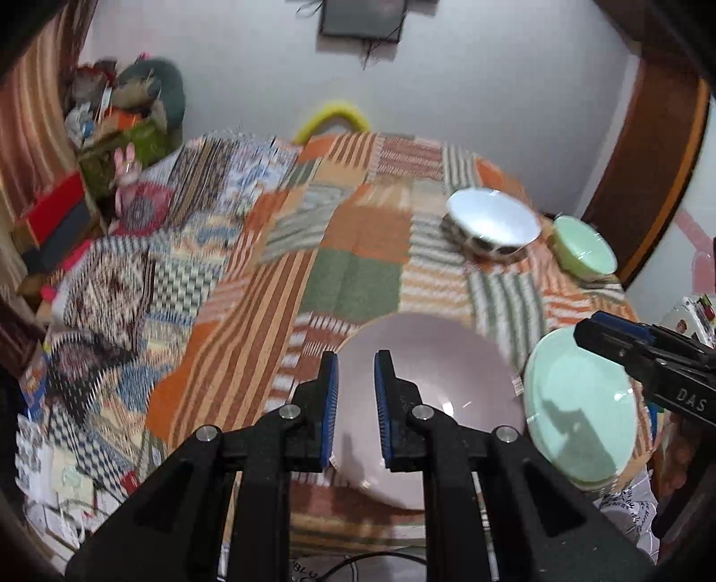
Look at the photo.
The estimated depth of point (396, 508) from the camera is 0.156 meters.
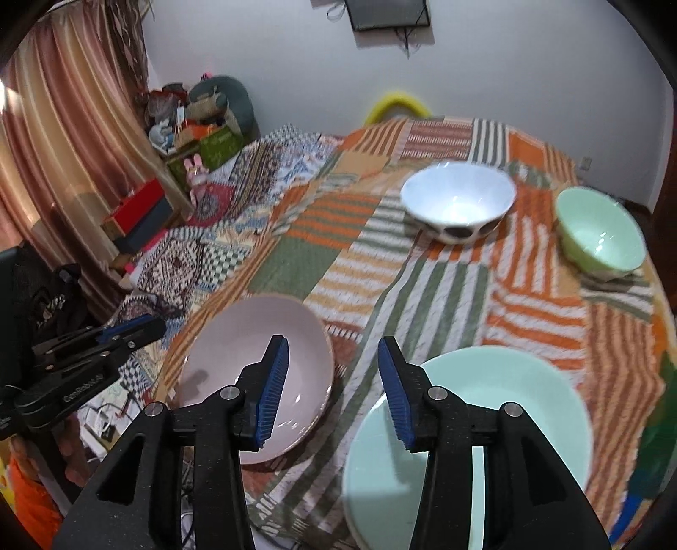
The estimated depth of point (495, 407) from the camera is 0.155 meters.
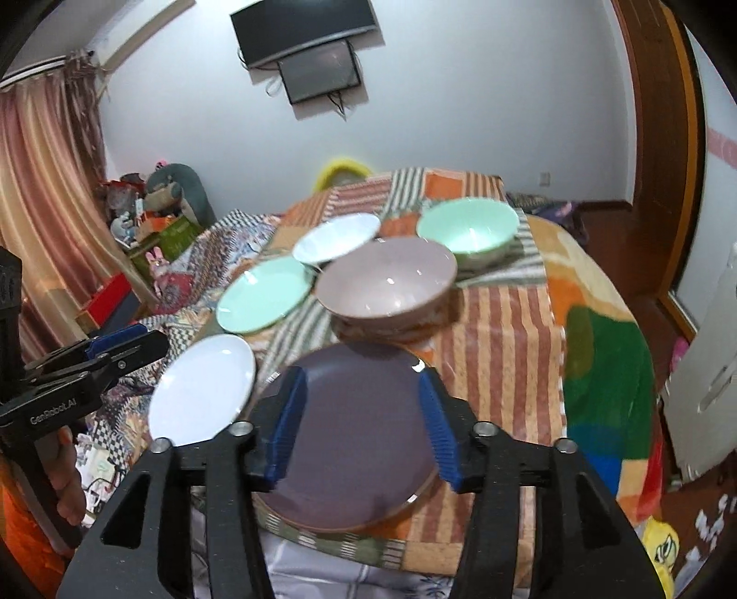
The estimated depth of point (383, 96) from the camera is 1.217 meters.
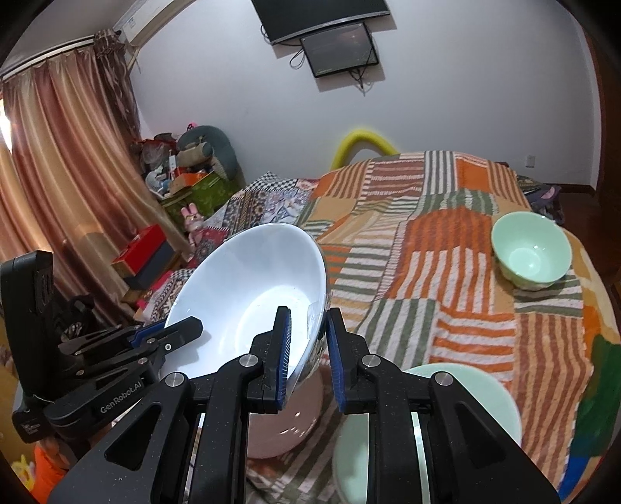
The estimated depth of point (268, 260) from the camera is 0.176 meters.
